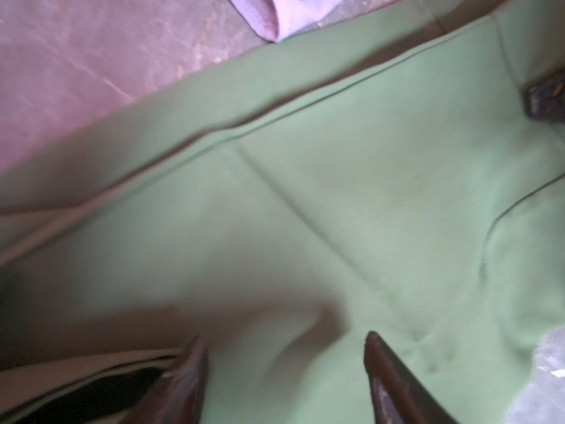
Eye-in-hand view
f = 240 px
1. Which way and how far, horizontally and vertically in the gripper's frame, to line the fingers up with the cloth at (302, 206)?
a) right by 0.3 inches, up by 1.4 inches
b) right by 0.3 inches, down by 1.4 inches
a)
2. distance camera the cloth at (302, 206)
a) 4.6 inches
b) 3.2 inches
a)
